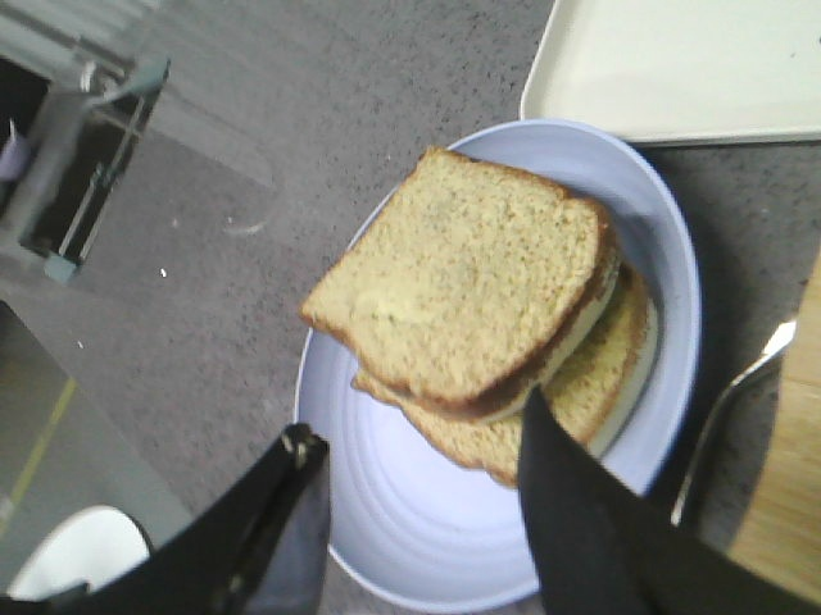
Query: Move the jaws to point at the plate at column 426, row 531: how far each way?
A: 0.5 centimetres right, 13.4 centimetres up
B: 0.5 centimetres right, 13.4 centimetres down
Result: B
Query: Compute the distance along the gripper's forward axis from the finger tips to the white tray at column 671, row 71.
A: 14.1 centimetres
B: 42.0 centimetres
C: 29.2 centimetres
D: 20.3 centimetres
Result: D
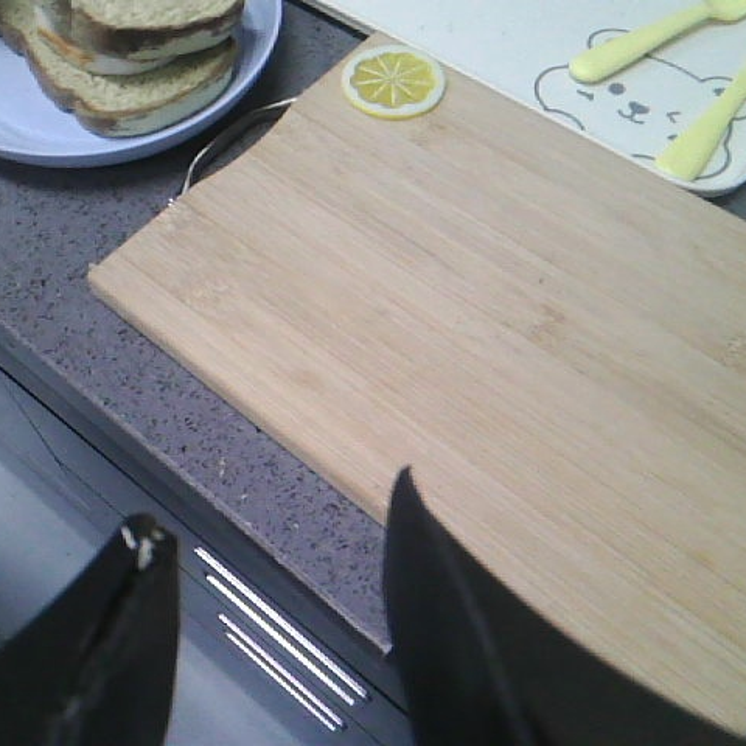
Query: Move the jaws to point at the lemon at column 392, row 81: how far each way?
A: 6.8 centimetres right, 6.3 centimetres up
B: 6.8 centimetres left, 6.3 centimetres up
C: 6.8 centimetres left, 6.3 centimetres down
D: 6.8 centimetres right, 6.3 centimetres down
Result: A
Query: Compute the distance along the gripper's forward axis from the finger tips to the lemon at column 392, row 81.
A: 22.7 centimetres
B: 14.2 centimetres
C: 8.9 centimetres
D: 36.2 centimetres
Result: D
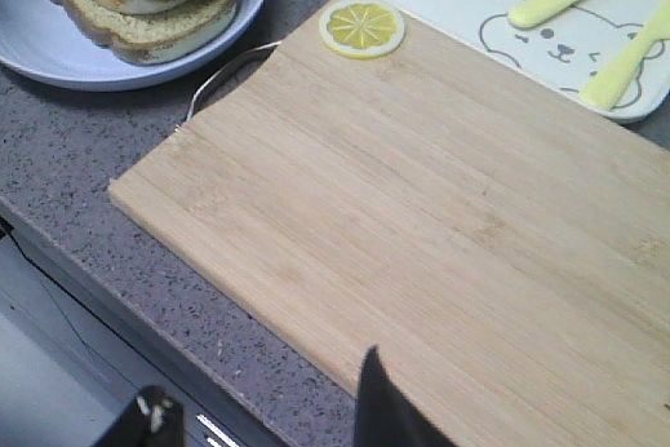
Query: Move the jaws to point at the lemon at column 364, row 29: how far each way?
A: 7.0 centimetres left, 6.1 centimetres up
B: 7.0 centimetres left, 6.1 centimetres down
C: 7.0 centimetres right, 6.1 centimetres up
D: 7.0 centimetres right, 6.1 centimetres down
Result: C
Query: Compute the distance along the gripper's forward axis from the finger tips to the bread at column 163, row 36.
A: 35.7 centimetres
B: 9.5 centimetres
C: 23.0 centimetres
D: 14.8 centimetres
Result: A
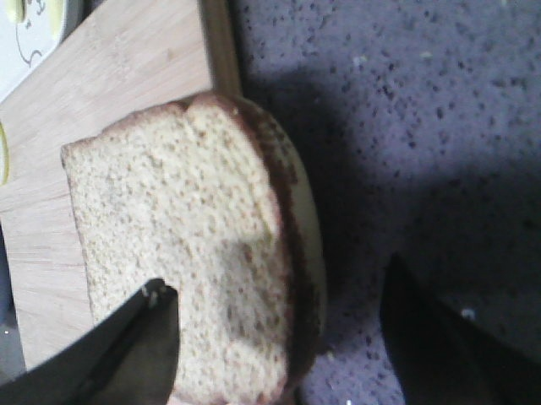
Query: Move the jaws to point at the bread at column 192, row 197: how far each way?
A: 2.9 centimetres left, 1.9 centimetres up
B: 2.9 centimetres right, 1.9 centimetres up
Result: A
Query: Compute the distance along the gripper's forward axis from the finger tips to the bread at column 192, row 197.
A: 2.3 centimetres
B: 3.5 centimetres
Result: B
